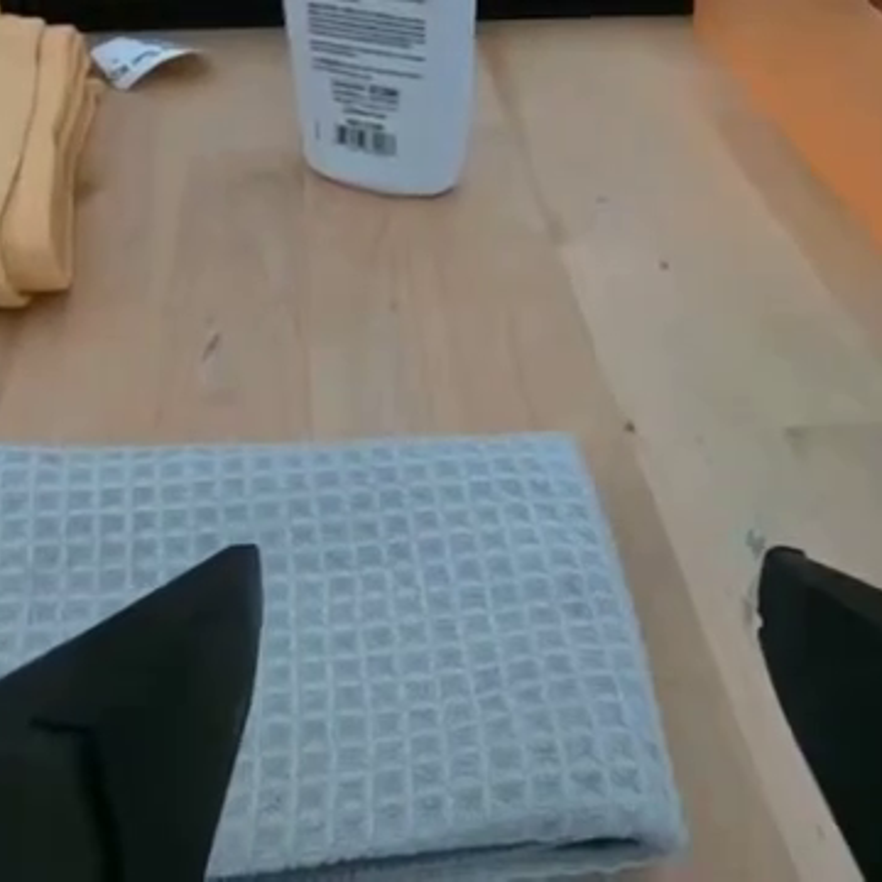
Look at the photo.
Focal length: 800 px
**From the wrist camera, does the white bottle at (380, 50) show up left or right of the gripper?**
Left

**sideways + vertical offset from gripper axis to the grey cloth at (452, 758)
Measure in centimeters.**
Left by 0.9 centimetres, down by 5.3 centimetres

**Guess how far the grey cloth at (452, 758) is from the lens. Measure in centimeters.**
Roughly 15.2 centimetres

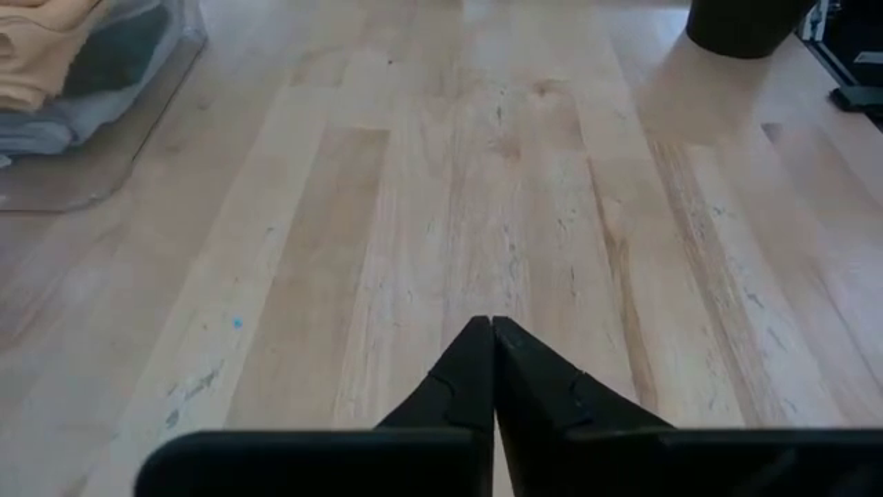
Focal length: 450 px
**From the wrist camera, does the grey cloth at (50, 130) show up left or right of the gripper?**
Left

**Guess how far the grey cloth at (50, 130) is from the lens. Measure in centimeters.**
Roughly 27.5 centimetres

